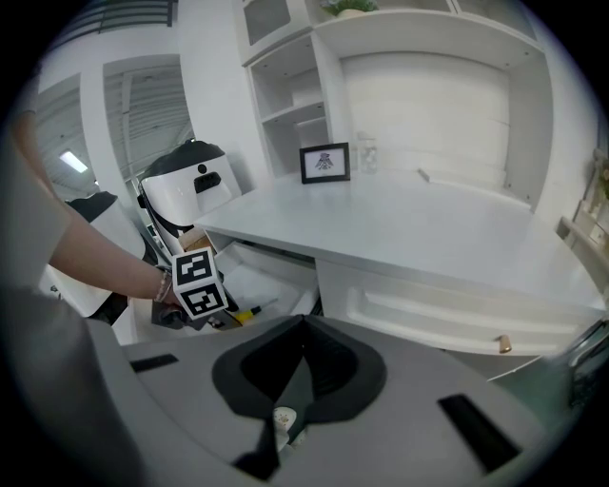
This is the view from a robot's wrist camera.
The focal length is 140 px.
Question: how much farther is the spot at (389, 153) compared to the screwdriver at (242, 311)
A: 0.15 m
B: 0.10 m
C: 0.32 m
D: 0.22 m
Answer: A

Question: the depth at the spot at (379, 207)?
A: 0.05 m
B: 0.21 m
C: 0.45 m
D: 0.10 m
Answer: B

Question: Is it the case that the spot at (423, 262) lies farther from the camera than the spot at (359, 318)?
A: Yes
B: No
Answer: B

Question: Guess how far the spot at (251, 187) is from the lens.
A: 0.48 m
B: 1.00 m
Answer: B

